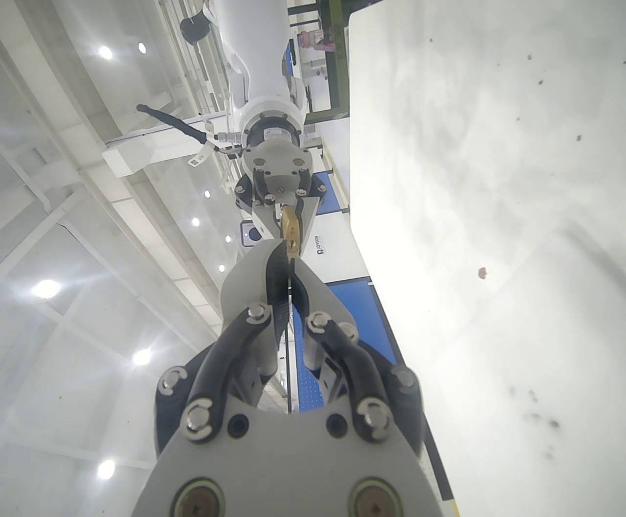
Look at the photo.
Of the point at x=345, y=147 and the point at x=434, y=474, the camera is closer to the point at x=434, y=474.
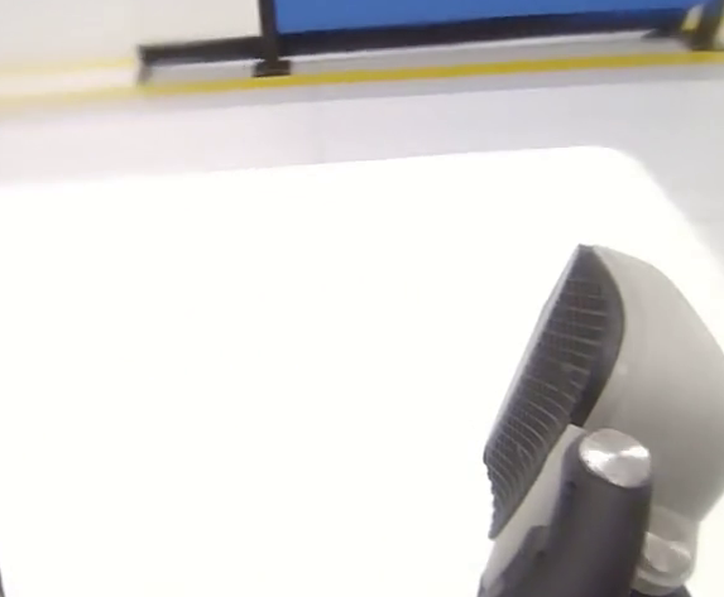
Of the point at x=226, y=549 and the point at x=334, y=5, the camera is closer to the point at x=226, y=549.
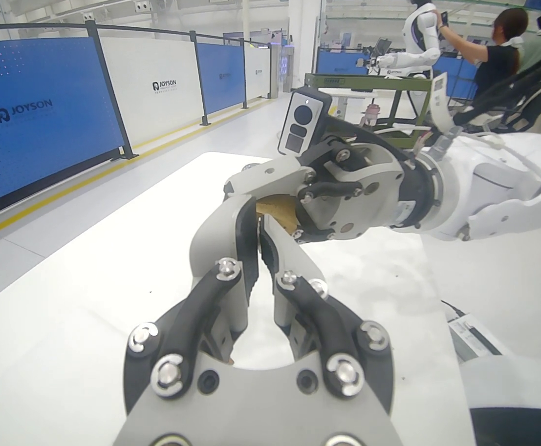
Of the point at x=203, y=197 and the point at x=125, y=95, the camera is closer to the point at x=203, y=197.
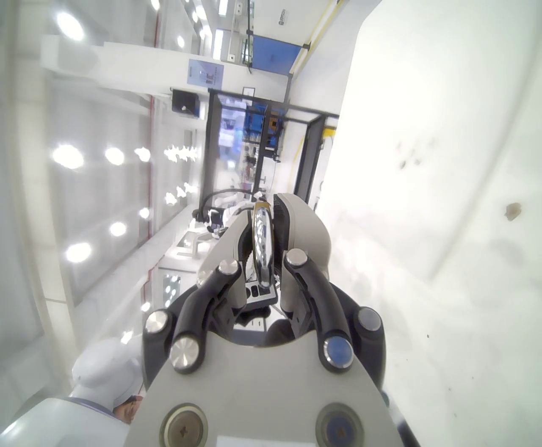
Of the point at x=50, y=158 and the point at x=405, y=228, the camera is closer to the point at x=405, y=228.
